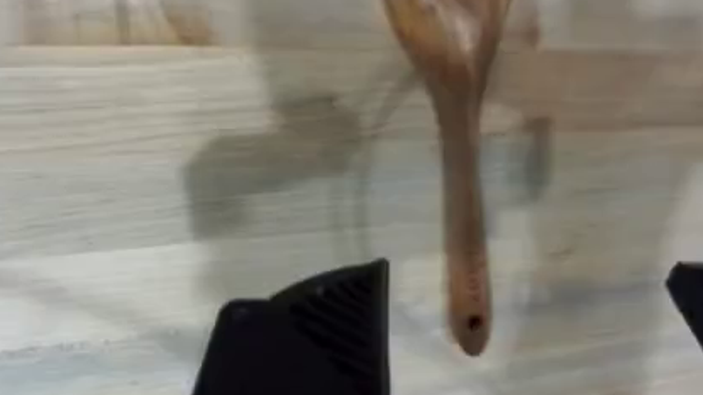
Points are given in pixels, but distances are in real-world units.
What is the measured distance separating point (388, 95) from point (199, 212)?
0.11 m

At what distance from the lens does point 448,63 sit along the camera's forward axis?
0.966 feet

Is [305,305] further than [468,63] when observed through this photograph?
No

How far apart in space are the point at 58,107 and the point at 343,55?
0.12m

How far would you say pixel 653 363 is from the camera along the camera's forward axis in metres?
0.41

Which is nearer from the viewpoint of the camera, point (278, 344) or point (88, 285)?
point (278, 344)

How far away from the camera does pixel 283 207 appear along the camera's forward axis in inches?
12.17

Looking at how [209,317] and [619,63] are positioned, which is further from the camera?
[619,63]

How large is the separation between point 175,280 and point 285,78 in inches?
4.37

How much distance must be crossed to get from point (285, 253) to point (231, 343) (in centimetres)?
18.1

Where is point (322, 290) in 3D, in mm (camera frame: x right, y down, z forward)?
(-7, 24, 161)

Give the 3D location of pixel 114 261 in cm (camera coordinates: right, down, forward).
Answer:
(-11.0, 3.0, 29.5)

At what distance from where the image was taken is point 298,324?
5.63 inches

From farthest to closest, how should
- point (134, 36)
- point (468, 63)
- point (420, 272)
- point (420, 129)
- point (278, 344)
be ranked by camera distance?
point (420, 272) → point (420, 129) → point (468, 63) → point (134, 36) → point (278, 344)

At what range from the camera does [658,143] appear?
36.1 cm

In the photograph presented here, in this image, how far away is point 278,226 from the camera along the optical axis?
0.31 m

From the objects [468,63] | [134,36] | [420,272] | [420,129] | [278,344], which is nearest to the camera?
[278,344]

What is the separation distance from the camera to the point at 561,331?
38.3 centimetres

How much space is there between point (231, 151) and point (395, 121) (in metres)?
0.08

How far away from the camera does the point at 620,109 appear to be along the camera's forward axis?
348mm

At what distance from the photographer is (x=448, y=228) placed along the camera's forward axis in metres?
0.34

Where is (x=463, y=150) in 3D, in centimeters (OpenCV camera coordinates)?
(6.0, -2.5, 32.7)

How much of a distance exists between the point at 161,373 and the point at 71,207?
9.6 cm
